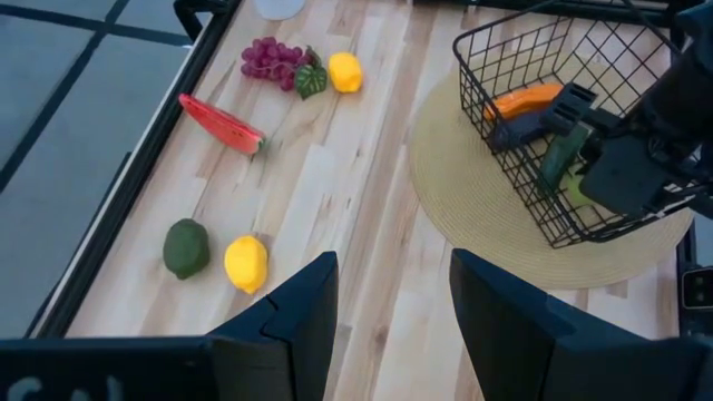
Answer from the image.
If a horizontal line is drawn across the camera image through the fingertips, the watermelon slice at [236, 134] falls above it.
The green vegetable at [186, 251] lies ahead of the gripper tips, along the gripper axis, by 12.0 in.
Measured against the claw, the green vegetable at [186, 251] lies left.
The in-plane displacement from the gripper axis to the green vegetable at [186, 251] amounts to 9.0 in to the left and 6.0 in down.
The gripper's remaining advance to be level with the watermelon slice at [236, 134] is 15.7 in.
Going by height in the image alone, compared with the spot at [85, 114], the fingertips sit lower.
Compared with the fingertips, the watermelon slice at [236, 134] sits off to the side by 7.1 in to the left.
